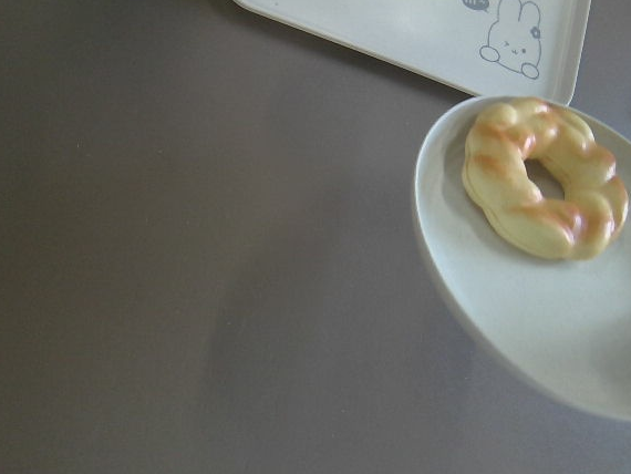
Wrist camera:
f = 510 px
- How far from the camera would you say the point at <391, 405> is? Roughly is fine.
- 39cm
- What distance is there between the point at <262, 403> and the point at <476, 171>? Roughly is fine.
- 21cm
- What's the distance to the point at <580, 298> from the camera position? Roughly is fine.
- 29cm
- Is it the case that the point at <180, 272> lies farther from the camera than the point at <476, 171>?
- yep
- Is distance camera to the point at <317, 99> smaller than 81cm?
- yep
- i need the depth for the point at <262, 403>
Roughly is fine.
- 36cm
